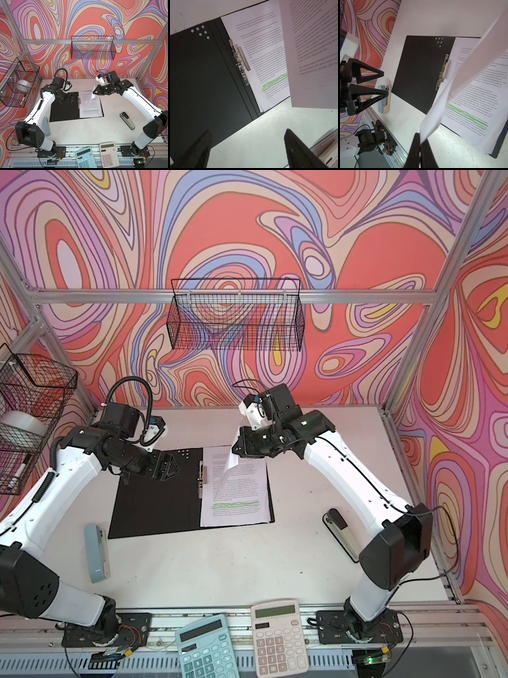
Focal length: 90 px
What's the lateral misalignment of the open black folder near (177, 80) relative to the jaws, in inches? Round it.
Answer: Left 7 inches.
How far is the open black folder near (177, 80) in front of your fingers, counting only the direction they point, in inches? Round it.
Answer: 7 inches.
